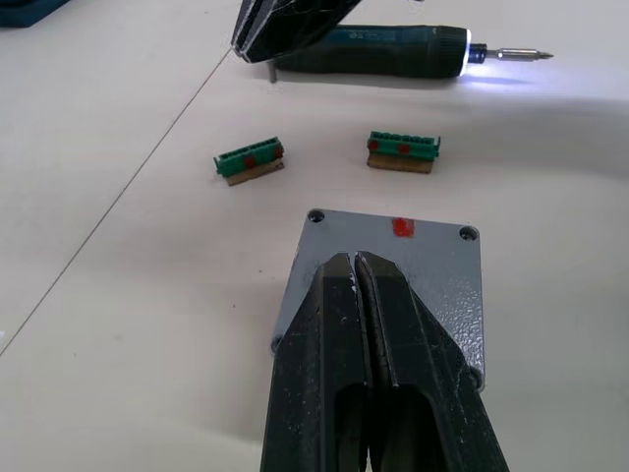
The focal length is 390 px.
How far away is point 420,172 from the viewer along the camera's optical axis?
24.5 centimetres

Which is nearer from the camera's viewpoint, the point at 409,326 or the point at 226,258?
the point at 409,326

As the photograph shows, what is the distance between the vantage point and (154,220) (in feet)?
0.782

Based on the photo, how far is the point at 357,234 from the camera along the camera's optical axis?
150 mm

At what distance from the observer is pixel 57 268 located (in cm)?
22.5

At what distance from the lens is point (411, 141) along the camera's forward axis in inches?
9.44

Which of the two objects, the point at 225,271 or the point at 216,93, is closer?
the point at 225,271

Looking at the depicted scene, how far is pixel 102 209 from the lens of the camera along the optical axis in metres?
0.249

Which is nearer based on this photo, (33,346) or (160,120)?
(33,346)

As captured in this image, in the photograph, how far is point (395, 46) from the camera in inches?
11.30

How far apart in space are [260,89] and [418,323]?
28.7cm

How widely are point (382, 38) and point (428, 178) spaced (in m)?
0.123

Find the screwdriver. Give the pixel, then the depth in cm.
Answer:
(378, 49), 29.2 cm

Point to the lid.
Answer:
[432, 275]

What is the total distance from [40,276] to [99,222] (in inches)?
1.76

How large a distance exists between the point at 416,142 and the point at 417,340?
0.647ft

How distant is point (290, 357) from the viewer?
0.204ft

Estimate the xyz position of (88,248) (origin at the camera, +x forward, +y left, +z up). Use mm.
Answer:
(230, 136, -8)

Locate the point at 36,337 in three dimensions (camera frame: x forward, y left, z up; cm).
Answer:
(19.8, 14.4, -5.3)
